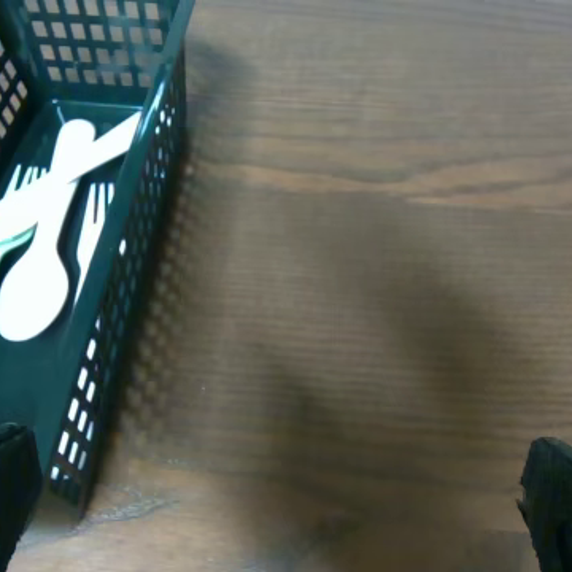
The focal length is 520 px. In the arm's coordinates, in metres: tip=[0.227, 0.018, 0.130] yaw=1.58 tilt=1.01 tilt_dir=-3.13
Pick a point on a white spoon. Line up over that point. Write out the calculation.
White spoon: at (35, 283)
Where the gripper would land: (280, 553)
Error right in the image ~ -0.126 m
Error up in the image ~ 0.121 m
Image right, in the arm's axes = (cos(yaw), sin(yaw)) = (cos(1.58), sin(1.58)) = (-0.009, 1.000)
Image up, in the arm's axes = (-sin(yaw), cos(yaw)) = (-1.000, -0.009)
Move = error right * image right + error up * image up = -0.126 * (-0.009, 1.000) + 0.121 * (-1.000, -0.009) = (-0.120, -0.127) m
Target = tip + move = (0.227, 0.018) + (-0.120, -0.127) = (0.107, -0.109) m
Distance to move = sqrt((-0.120)**2 + (-0.127)**2) = 0.175 m
Already lined up (within 0.02 m)? 0.175 >= 0.02, so no
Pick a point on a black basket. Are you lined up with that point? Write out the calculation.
Black basket: at (18, 65)
Where the gripper would land: (280, 553)
Error right in the image ~ -0.166 m
Error up in the image ~ 0.267 m
Image right, in the arm's axes = (cos(yaw), sin(yaw)) = (cos(1.58), sin(1.58)) = (-0.009, 1.000)
Image up, in the arm's axes = (-sin(yaw), cos(yaw)) = (-1.000, -0.009)
Move = error right * image right + error up * image up = -0.166 * (-0.009, 1.000) + 0.267 * (-1.000, -0.009) = (-0.266, -0.168) m
Target = tip + move = (0.227, 0.018) + (-0.266, -0.168) = (-0.039, -0.150) m
Distance to move = sqrt((-0.266)**2 + (-0.168)**2) = 0.315 m
Lined up (within 0.02 m)? 0.315 >= 0.02, so no
